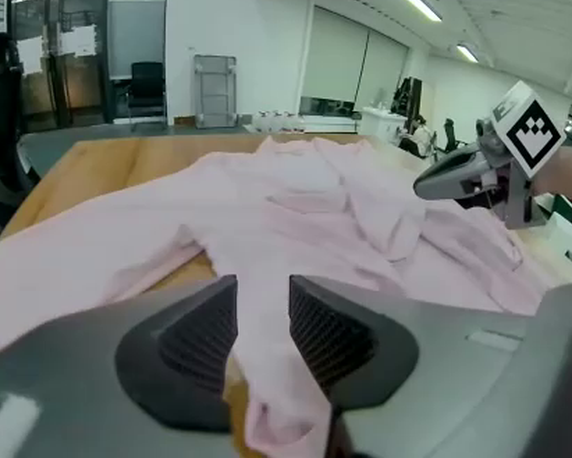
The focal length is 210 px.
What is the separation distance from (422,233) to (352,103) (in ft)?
16.921

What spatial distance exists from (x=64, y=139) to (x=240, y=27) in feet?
10.359

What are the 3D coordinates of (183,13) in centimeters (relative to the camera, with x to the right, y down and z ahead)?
(-136.3, -288.0, 166.7)

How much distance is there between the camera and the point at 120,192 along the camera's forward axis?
0.229 metres

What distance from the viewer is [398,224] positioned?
0.954 ft

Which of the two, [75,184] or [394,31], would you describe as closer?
[75,184]

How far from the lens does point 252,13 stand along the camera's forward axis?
6.740ft

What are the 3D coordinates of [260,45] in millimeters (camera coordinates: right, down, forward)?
(-326, -2853, 2466)

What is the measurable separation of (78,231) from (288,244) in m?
0.233

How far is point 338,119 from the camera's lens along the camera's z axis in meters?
4.305

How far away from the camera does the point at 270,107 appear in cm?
328.4

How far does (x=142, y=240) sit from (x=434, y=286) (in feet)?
1.055

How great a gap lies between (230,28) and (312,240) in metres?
3.529

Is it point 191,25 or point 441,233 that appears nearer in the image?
point 441,233

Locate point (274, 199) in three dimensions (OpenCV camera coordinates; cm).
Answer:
(-1.5, -3.9, 27.9)

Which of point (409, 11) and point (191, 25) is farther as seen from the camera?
point (409, 11)

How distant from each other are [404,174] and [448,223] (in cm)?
18.0

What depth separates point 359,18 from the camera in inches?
110.41

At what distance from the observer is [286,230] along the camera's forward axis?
237 millimetres

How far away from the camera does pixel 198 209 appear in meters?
0.234

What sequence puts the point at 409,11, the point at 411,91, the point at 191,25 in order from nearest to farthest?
the point at 191,25 < the point at 409,11 < the point at 411,91

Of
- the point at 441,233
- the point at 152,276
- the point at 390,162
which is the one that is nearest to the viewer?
the point at 152,276

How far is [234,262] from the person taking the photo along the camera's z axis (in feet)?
0.634
